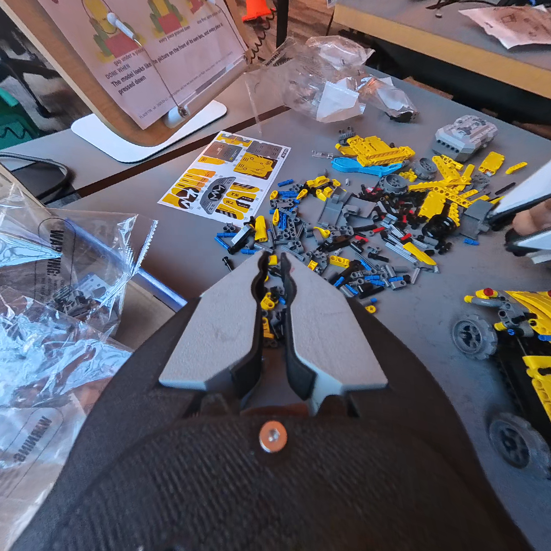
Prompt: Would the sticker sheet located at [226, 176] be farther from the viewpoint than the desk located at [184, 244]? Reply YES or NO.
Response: YES

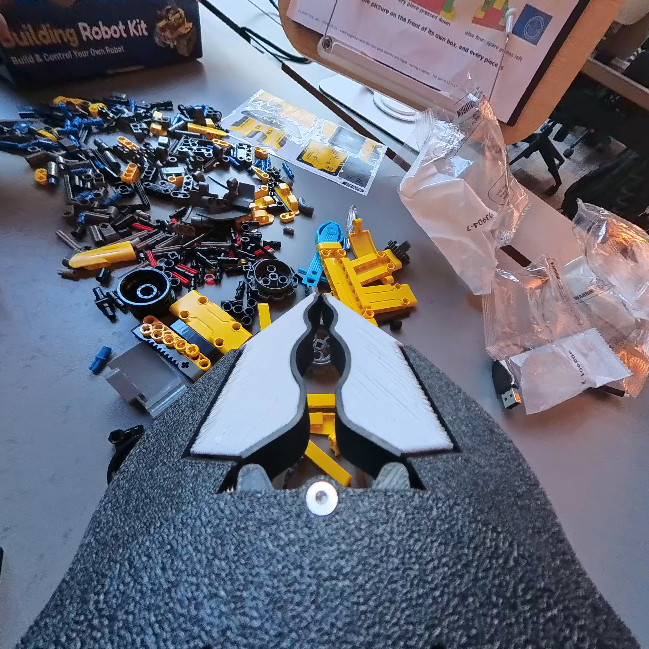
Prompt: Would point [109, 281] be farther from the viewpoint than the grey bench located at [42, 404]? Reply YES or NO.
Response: YES

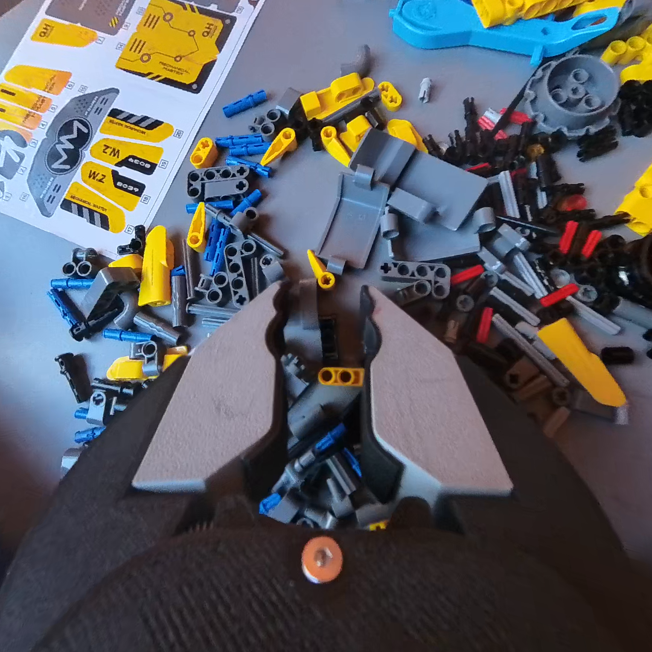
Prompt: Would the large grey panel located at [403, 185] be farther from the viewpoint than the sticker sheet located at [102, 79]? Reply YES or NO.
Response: NO

